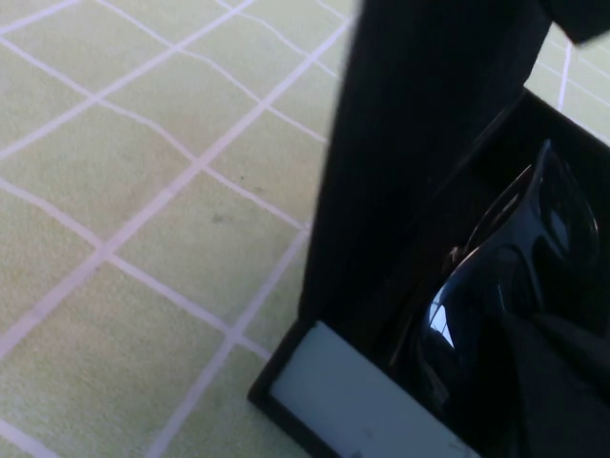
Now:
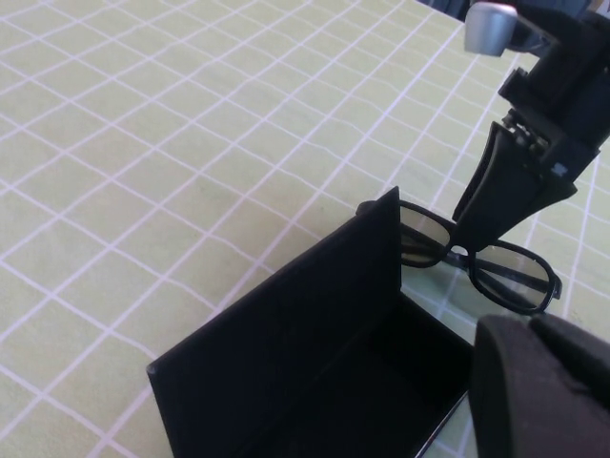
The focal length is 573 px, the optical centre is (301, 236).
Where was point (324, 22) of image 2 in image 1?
out of view
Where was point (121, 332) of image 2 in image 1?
[117, 103]
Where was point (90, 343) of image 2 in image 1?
[63, 107]
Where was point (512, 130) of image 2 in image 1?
moved
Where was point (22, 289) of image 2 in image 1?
out of view
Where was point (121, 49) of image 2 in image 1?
out of view
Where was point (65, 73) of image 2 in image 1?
out of view
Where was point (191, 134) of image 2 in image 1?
out of view
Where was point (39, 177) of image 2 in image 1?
out of view
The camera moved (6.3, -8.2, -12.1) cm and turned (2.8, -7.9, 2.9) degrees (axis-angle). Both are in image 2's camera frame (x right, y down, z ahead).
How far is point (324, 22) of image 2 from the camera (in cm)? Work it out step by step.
Match in image 1: out of view, so can't triangulate
Depth ≈ 60.4 cm
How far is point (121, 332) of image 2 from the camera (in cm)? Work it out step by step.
Match in image 1: (117, 103)
Lens distortion: small
Corrected for the turn = (117, 103) rotated by (-2.8, 7.9, -2.9) degrees = (197, 143)
Parallax in y = 143 - 332 = -189 px
Pixels from centre = 143 - 236 = -93 px
Depth = (focal length · move down - pixels from centre · move ahead) / parallax = (573 · (-8.2) - (-93) · (-12.1)) / (-189) = (-4698.6 - 1125.3) / (-189) = -5823.9 / (-189) = 30.8 cm
